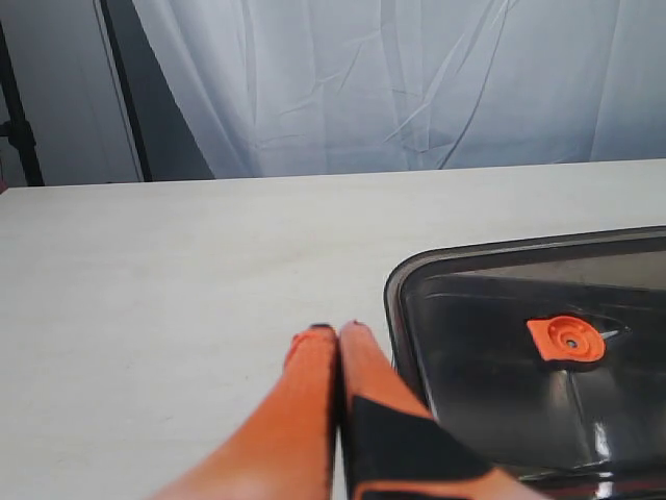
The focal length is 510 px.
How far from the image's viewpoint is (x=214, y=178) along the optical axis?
840 millimetres

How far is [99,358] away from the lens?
40.9 centimetres

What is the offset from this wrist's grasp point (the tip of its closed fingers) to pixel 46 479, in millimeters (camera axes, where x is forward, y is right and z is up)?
(199, -177, -124)

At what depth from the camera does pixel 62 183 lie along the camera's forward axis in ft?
3.548

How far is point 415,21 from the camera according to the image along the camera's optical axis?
2.271 ft

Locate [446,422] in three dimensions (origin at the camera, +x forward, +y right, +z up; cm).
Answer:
(34.4, 7.7, -13.0)

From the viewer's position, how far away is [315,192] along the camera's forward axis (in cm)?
65.4

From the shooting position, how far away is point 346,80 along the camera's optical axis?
725mm

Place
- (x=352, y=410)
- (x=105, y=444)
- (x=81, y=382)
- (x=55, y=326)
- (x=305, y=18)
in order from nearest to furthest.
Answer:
(x=352, y=410)
(x=105, y=444)
(x=81, y=382)
(x=55, y=326)
(x=305, y=18)

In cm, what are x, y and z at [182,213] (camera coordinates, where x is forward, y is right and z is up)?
(61.6, -17.8, 1.6)

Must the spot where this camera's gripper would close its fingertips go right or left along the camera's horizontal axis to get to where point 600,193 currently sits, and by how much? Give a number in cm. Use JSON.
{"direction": "right", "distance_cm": 32.5}

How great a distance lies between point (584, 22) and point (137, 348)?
67.7 centimetres

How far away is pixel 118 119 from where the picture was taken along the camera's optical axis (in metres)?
1.018

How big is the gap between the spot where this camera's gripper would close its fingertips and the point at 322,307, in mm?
334

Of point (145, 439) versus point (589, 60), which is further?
point (589, 60)

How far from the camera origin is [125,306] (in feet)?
1.524

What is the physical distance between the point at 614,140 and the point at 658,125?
63 millimetres

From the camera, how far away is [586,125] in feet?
2.503

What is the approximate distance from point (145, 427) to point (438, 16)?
23.69 inches

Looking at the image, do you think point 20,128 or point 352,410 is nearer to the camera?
point 352,410

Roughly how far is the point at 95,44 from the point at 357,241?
2.297 feet

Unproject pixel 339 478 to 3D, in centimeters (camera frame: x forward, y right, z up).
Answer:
(31.0, 0.5, -15.1)

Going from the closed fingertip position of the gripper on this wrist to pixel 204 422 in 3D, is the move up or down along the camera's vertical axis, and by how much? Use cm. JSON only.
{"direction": "down", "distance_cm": 10.1}

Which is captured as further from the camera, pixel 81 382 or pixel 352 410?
pixel 81 382

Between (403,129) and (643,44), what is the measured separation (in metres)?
0.340

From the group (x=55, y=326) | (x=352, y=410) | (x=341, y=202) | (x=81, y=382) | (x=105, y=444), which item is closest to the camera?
(x=352, y=410)

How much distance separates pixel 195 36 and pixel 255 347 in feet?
1.604
